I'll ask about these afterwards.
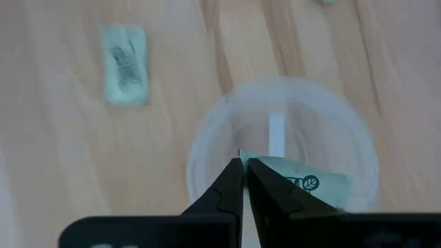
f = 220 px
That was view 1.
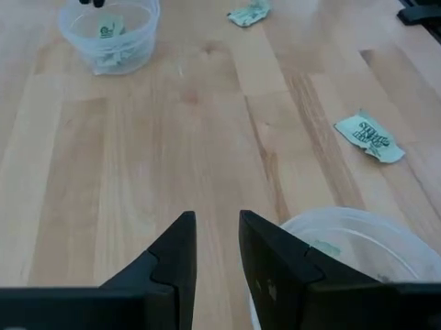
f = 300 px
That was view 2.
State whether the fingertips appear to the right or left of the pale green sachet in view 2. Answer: left
